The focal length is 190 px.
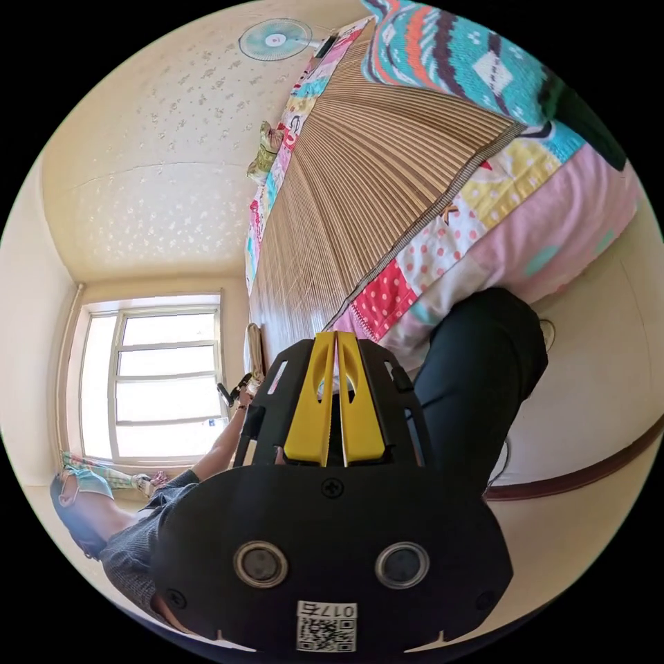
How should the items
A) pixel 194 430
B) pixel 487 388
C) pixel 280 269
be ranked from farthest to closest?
1. pixel 194 430
2. pixel 280 269
3. pixel 487 388

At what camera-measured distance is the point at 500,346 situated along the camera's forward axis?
15.8 cm

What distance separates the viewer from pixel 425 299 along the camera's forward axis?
0.729 feet

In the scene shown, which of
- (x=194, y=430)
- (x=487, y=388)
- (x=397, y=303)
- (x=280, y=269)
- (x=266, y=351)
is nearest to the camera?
(x=487, y=388)

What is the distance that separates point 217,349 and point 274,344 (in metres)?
1.418

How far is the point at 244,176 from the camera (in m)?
1.135

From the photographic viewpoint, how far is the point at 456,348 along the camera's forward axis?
0.646ft

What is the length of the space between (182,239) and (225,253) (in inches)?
19.78

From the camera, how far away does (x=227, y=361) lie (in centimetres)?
179.3

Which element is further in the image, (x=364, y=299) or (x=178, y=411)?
(x=178, y=411)

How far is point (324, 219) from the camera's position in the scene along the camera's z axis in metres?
0.401

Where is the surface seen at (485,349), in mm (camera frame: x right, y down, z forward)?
(161, 11, 167)

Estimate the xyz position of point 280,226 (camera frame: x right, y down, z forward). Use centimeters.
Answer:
(-22.6, -48.3, 73.7)

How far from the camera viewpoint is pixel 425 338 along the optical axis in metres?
0.274

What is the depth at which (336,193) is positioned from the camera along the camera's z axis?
355 mm

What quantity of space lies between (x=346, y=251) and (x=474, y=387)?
0.976 feet

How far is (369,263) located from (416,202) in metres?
0.113

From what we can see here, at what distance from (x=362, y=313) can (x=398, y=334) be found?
6.7 centimetres

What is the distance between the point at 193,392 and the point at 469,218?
7.640 ft

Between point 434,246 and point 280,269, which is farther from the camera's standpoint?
point 280,269

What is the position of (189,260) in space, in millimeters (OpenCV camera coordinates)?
(-1600, -875, 1709)

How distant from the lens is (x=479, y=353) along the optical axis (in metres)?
0.171

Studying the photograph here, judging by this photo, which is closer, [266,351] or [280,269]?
[280,269]
